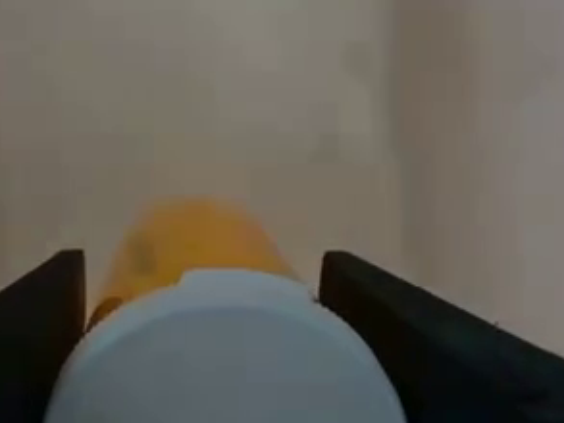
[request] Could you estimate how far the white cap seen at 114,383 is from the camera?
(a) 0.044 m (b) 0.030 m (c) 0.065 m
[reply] (c)
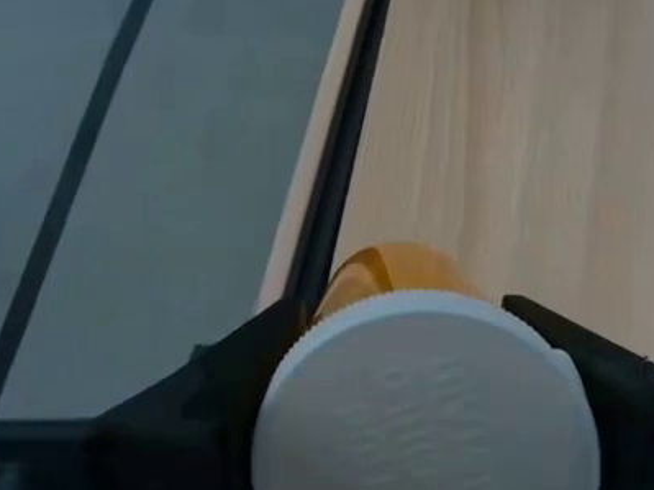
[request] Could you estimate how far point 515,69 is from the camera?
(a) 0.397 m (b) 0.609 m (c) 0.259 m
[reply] (c)
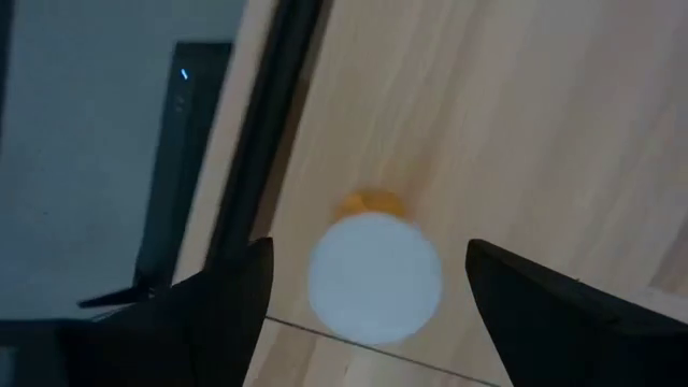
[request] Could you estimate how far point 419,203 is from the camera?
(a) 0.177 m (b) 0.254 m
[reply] (a)
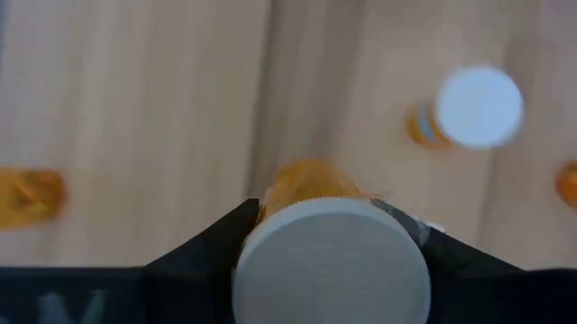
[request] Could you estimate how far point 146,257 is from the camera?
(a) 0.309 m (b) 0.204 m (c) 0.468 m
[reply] (b)
